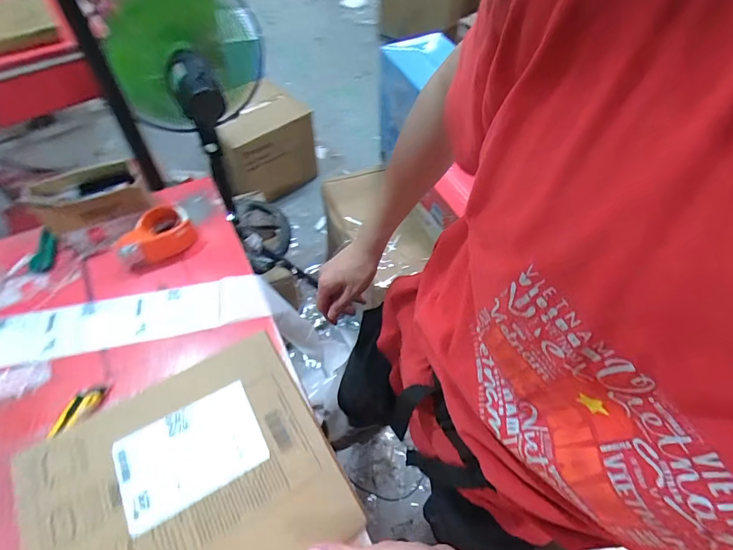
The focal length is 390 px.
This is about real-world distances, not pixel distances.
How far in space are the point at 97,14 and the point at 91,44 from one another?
0.638 meters

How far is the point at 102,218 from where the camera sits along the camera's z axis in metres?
0.798

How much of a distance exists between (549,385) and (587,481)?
2.47 inches

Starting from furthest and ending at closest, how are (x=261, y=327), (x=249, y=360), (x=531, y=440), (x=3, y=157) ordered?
(x=3, y=157)
(x=261, y=327)
(x=249, y=360)
(x=531, y=440)

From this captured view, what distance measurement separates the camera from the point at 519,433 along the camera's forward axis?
30.9 cm

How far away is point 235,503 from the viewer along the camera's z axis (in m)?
0.410

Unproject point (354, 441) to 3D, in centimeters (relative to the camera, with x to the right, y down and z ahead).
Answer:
(-4.3, 61.5, 143.0)

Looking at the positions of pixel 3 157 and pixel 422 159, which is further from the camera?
pixel 3 157

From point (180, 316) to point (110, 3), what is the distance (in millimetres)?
1098

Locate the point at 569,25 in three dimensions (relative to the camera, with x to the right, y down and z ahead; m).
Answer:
(0.088, -0.109, 0.168)

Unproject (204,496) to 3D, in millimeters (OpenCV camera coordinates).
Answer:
(-172, 236, 411)

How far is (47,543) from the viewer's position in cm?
38.2

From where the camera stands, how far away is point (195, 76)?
0.882 metres

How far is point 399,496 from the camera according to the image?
133.2cm

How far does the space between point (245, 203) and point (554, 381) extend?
1511 mm

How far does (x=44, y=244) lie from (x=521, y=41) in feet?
2.987

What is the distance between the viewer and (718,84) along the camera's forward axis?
0.144 meters

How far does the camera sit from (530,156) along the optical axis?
0.684ft

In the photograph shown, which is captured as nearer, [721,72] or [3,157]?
[721,72]

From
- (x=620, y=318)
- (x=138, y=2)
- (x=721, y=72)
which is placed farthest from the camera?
(x=138, y=2)

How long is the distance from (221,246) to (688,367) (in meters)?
0.817

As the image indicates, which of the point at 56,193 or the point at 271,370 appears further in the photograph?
the point at 56,193

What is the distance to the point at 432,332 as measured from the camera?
409 millimetres
